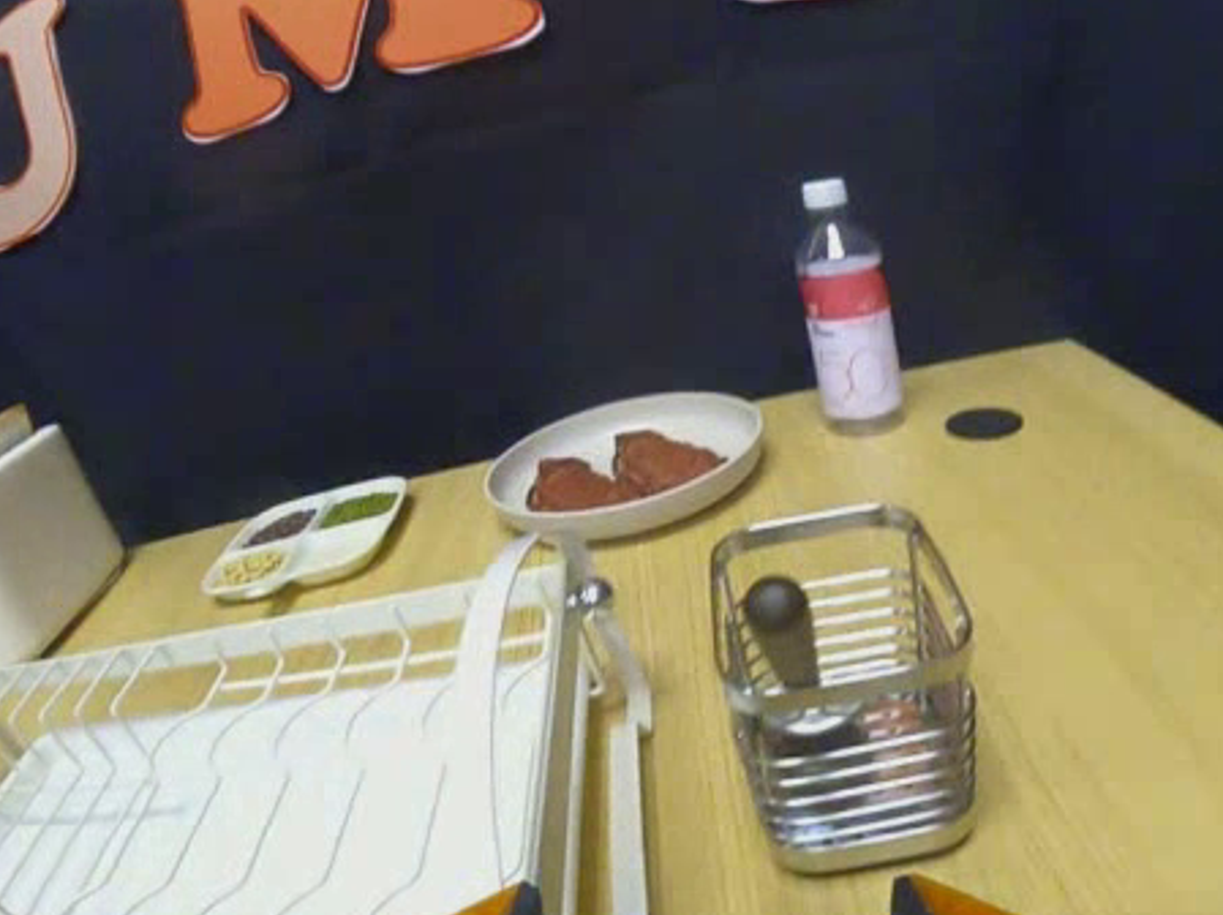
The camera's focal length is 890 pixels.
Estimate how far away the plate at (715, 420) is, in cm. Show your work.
Actual size: about 20.0 cm
Edges: (486, 495), (761, 440)
Apparent size = sqrt((761 - 486)^2 + (495 - 440)^2) = 280 px
Depth = focal length * actual size / apparent size = 890 * 20.0 / 280 = 63.6 cm
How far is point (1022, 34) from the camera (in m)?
0.616
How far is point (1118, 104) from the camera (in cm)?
64.3
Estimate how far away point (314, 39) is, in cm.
61.1
